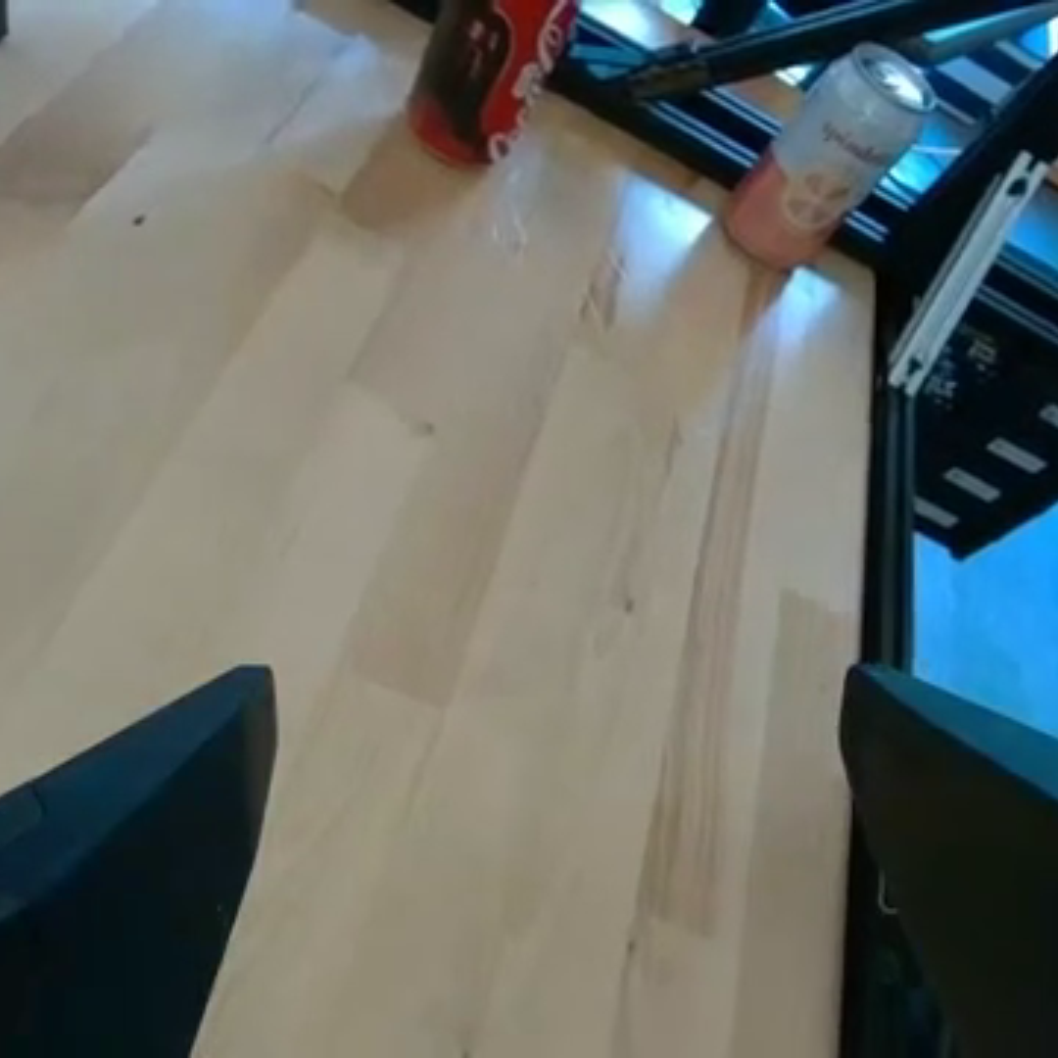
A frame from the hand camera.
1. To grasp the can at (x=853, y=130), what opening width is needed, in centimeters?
around 5.9 centimeters
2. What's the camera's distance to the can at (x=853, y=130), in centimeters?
around 52.3 centimeters
